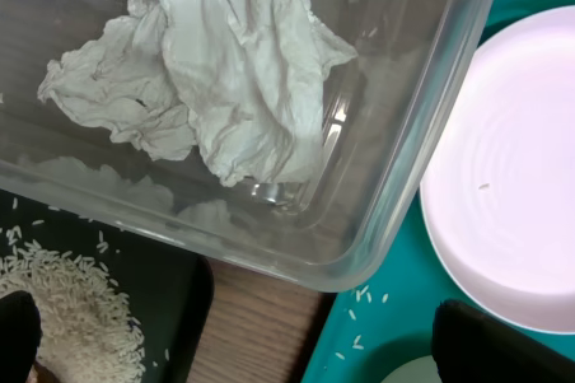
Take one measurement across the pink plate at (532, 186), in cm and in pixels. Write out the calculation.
Real span ≈ 18.2 cm
Edge pixels: (532, 17), (532, 328)
Span in the image = 328 - 17 = 311 px
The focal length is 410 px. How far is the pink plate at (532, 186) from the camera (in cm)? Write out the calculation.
Depth = focal length * real span / span in the image = 410 * 18.2 / 311 = 24.0 cm
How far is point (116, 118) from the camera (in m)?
0.229
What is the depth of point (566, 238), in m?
0.255
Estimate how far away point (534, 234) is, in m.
0.254
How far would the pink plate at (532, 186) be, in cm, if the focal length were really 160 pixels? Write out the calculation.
Depth = focal length * real span / span in the image = 160 * 18.2 / 311 = 9.4 cm
